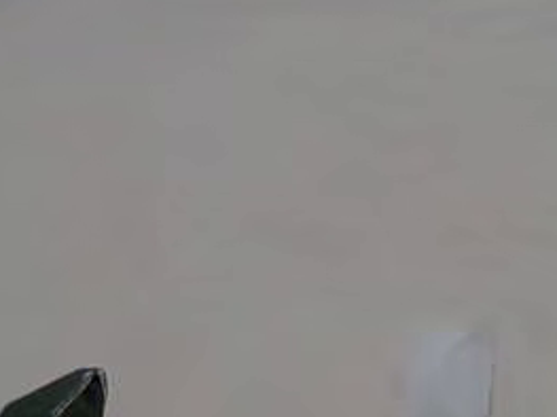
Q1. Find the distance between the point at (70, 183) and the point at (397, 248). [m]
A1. ~0.219 m

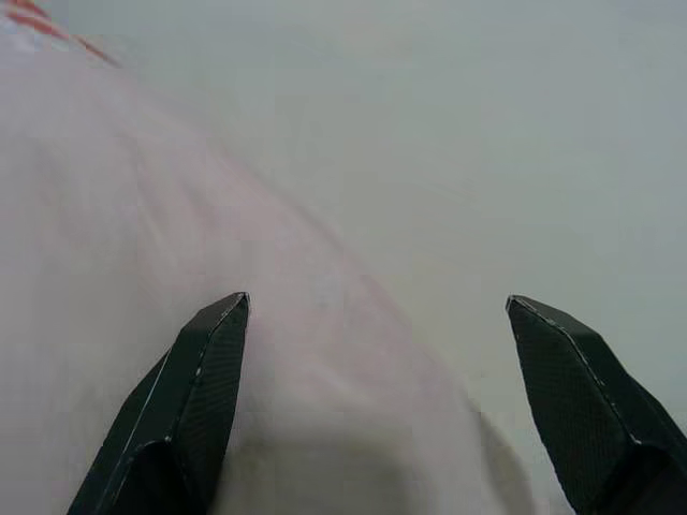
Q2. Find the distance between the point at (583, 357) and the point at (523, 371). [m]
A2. ~0.028 m

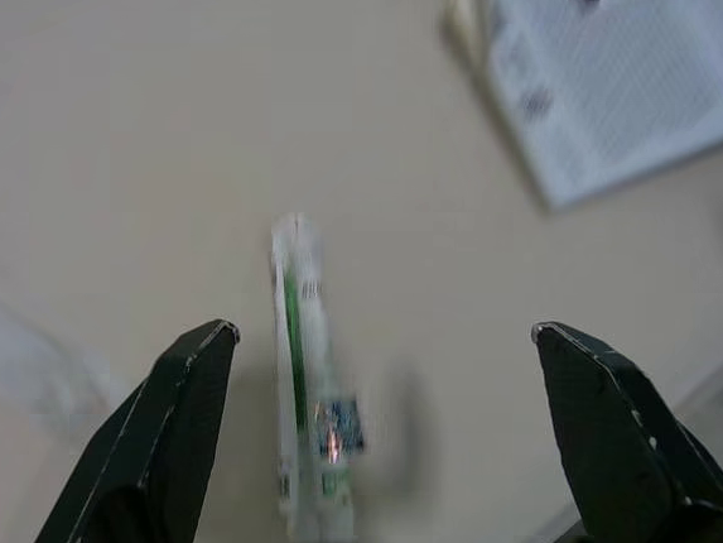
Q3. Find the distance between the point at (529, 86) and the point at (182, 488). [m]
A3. ~0.275 m

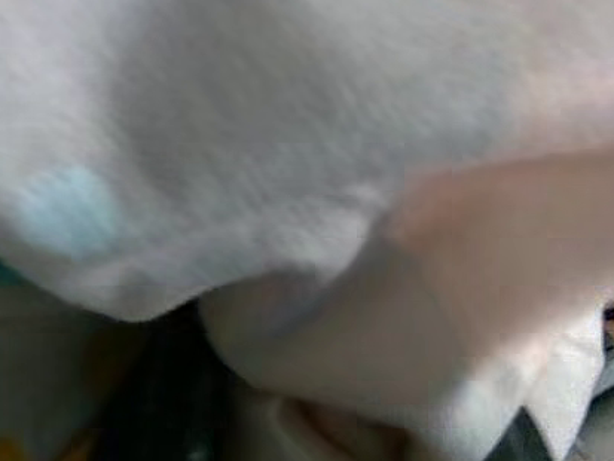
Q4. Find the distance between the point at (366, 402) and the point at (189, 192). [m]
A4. ~0.030 m

